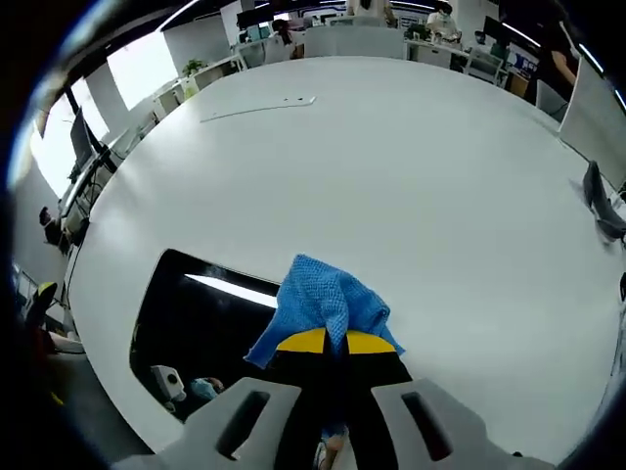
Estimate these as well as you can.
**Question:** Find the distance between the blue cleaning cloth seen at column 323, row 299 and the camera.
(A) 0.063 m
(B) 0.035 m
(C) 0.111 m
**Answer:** C

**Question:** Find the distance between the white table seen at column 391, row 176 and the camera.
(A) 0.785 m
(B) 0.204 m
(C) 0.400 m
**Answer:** B

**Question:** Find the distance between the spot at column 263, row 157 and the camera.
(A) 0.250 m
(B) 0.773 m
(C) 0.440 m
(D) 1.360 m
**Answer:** A

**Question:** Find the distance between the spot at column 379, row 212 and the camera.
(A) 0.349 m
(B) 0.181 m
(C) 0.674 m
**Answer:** B

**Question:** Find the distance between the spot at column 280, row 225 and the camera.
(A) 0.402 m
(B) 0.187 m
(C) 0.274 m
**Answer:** B

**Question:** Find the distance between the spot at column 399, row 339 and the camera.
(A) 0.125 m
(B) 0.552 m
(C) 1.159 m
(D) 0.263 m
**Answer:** A

